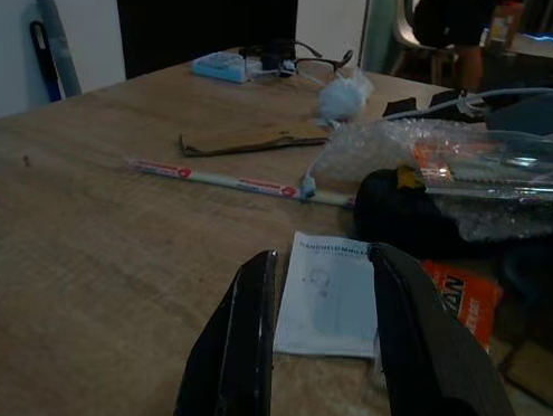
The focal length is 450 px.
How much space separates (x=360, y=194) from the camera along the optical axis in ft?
0.982

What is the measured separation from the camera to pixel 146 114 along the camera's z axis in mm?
490

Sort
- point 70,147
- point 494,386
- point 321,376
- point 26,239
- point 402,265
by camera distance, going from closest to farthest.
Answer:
1. point 494,386
2. point 402,265
3. point 321,376
4. point 26,239
5. point 70,147

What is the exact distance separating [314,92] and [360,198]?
0.322 meters

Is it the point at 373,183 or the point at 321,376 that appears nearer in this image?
the point at 321,376

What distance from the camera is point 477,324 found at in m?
0.228

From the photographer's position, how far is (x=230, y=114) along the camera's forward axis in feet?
1.666

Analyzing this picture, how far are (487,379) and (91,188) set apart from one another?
33.2cm

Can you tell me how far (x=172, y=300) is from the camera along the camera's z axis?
243 mm

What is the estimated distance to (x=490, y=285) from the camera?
0.819ft

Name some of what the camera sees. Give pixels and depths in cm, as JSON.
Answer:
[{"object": "leaflet", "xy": [329, 309], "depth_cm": 23.5}]

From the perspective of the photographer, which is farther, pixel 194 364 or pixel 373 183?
pixel 373 183

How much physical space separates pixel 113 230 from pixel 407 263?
0.242 meters

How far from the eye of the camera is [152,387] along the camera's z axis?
7.72 inches

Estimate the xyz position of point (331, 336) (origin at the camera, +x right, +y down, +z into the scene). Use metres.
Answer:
(0.027, 0.061, 0.221)

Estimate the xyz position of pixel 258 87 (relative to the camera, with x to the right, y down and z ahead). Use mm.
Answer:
(-23, -158, 595)

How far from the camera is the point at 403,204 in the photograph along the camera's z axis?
27.5 centimetres

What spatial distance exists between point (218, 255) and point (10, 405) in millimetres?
126
